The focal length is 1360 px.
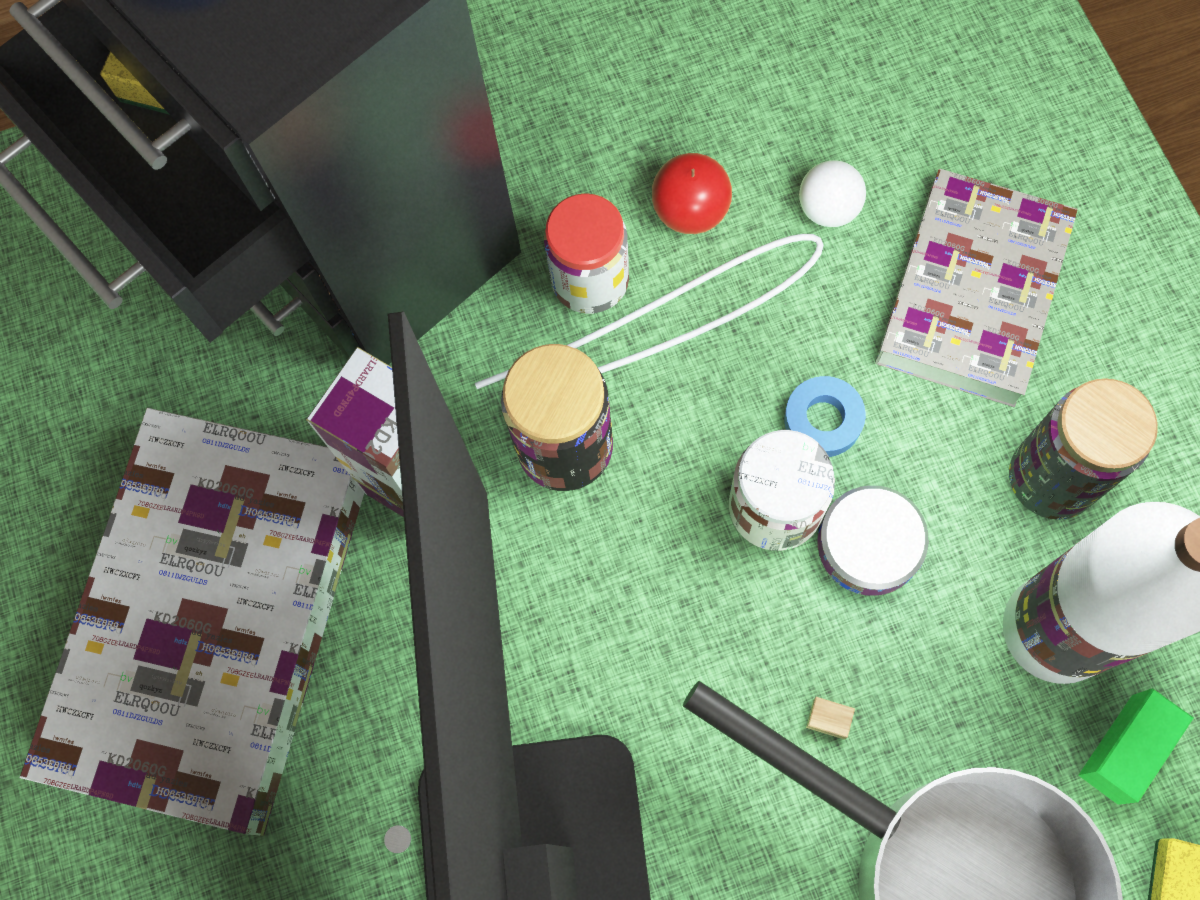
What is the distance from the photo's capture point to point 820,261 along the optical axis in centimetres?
118.6

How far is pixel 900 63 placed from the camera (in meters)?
1.239

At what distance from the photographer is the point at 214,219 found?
993mm

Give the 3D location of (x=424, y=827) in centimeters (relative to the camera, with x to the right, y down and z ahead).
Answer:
(-13.6, 29.2, 105.1)

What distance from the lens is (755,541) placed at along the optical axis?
3.601ft

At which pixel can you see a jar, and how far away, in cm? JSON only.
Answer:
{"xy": [1083, 448], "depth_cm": 97.5}

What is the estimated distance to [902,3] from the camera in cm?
125.7

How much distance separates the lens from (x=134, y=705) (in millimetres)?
1044

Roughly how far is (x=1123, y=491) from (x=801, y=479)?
29.1cm

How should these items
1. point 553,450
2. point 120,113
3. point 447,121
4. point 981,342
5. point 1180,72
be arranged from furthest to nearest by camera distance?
point 1180,72 > point 981,342 > point 553,450 > point 447,121 > point 120,113

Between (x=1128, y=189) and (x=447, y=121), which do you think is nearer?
(x=447, y=121)

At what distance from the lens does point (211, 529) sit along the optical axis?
108.3 cm

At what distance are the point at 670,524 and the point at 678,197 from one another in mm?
275

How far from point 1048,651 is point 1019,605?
4.9 centimetres

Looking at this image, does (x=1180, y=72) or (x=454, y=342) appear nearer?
(x=454, y=342)

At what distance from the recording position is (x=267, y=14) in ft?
2.698

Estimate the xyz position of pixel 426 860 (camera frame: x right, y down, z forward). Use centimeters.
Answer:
(-13.3, 31.5, 104.4)

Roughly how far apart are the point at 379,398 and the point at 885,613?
44.4 centimetres
